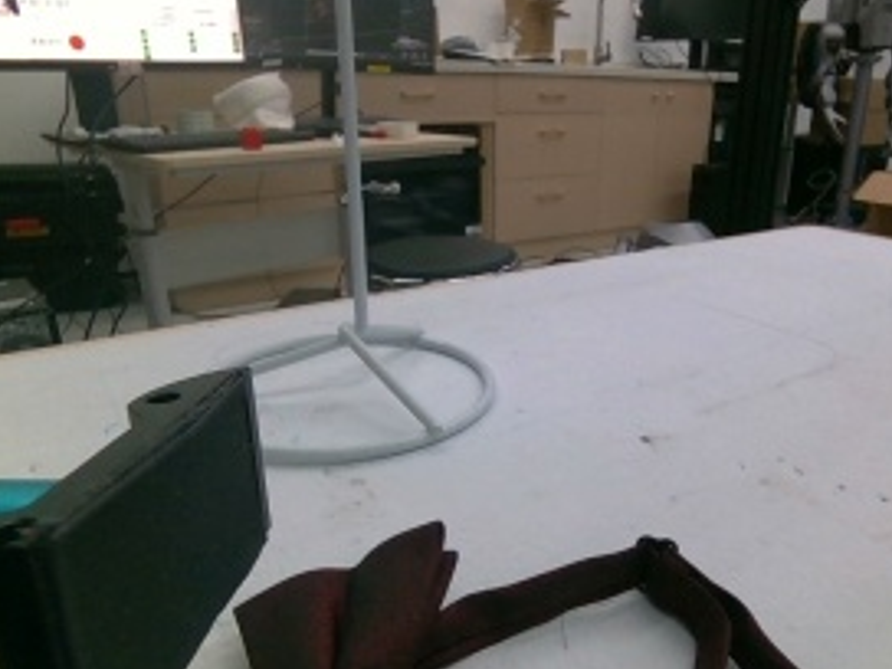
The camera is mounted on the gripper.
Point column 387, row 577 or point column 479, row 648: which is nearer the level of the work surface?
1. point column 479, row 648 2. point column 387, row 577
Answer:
1
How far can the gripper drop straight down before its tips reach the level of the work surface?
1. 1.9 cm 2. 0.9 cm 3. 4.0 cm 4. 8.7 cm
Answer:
4
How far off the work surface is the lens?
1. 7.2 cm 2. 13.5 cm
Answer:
2
